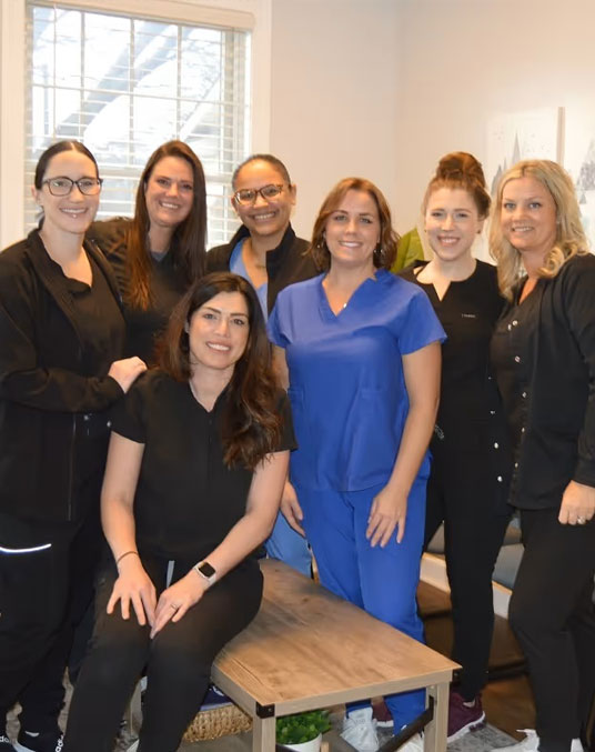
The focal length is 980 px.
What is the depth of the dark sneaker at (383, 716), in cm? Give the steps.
Edge pixels: (377, 701), (387, 728)
Actual size across the line of sight ≈ 8.2 cm
Apparent size = sqrt((387 - 377)^2 + (728 - 701)^2) = 29 px
Depth = focal length * actual size / apparent size = 980 * 8.2 / 29 = 277.1 cm
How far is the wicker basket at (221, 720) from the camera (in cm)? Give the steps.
Edge pixels: (184, 736), (251, 721)
Actual size across the line of sight ≈ 17.7 cm
Apparent size = sqrt((251 - 184)^2 + (736 - 721)^2) = 69 px
Depth = focal length * actual size / apparent size = 980 * 17.7 / 69 = 251.4 cm
